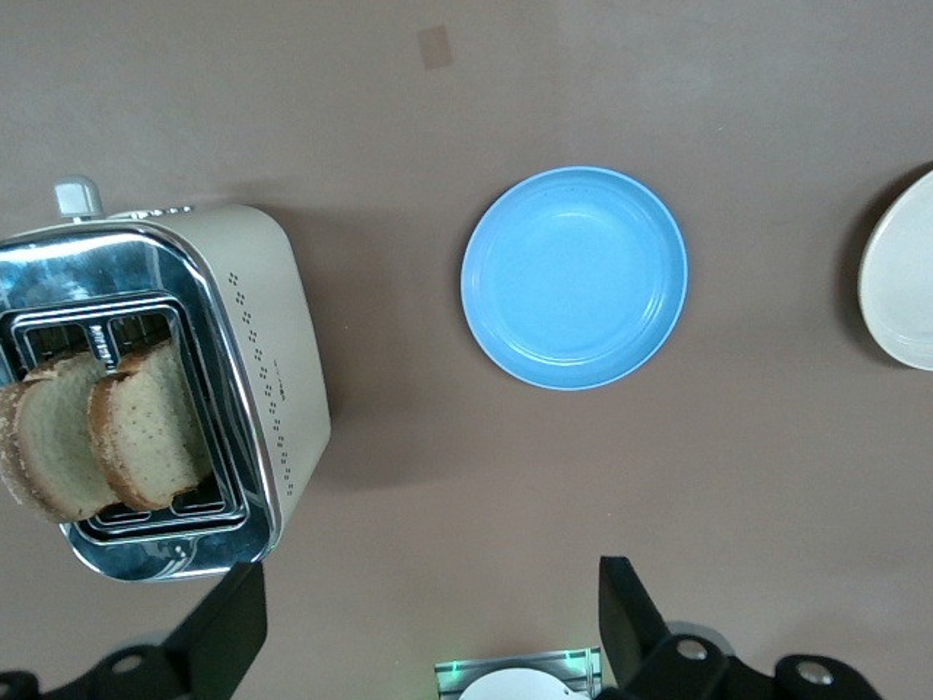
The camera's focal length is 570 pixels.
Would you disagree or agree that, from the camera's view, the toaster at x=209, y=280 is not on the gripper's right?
agree
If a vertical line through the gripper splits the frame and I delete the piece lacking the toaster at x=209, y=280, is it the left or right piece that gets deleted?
right
